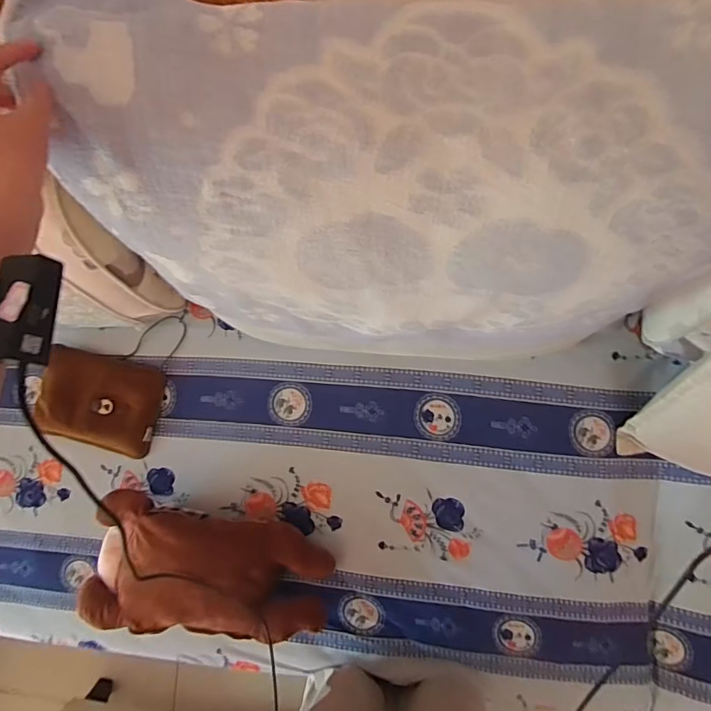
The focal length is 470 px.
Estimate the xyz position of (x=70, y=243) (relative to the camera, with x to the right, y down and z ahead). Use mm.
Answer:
(-400, -157, 664)

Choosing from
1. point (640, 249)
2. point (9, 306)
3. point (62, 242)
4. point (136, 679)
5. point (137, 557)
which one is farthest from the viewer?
point (136, 679)

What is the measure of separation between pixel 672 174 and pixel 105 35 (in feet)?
1.577

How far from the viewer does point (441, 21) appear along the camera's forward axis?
0.377 metres

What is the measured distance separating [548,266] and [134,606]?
82.5cm

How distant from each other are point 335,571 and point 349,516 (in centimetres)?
10.1

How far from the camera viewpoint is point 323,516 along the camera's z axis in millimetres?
901

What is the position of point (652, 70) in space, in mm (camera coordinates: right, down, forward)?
(225, -216, 359)

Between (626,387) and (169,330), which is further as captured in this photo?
(169,330)

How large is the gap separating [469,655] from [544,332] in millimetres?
608

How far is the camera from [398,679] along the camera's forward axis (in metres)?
0.884

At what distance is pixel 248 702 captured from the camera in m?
1.406

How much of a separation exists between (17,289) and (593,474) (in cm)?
87.6

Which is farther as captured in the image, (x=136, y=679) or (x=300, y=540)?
(x=136, y=679)

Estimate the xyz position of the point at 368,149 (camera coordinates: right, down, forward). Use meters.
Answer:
(0.011, -0.175, 0.403)

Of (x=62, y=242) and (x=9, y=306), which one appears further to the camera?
(x=62, y=242)

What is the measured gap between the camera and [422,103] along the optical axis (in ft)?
1.272

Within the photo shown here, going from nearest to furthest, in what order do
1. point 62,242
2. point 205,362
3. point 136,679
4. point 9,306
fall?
point 9,306
point 62,242
point 205,362
point 136,679

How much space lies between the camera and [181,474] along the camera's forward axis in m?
0.952

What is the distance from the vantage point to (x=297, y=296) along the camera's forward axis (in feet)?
1.871

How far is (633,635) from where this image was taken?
85.5 centimetres

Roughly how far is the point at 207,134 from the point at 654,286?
1.632 feet

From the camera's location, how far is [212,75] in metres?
0.394
